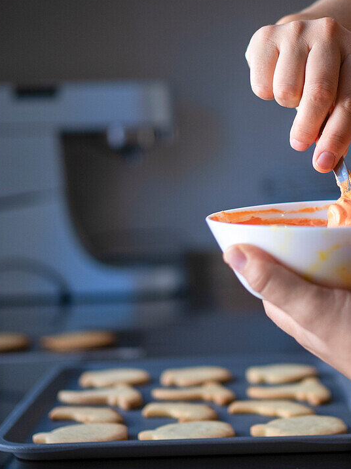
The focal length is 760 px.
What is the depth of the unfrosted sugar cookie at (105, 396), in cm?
96.6
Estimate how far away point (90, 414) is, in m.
0.896
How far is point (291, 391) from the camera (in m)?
0.956
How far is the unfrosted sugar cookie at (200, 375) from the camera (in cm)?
105.2
